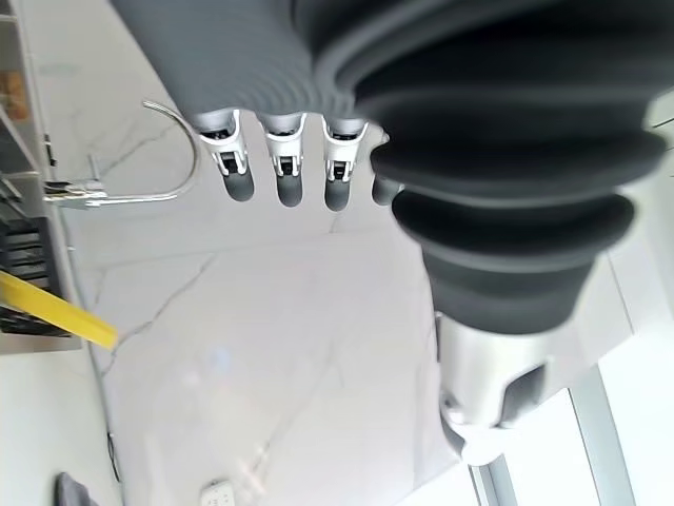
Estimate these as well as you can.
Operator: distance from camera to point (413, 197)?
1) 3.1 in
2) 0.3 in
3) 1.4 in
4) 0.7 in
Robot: 1
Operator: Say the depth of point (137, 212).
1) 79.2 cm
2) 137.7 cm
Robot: 1
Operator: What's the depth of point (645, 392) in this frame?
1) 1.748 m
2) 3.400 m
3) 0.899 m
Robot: 1
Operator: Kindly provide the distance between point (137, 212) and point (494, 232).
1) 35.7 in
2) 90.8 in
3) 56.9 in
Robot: 1
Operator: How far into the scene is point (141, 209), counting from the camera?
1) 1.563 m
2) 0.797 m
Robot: 2
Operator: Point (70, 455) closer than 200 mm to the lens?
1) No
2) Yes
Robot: 1
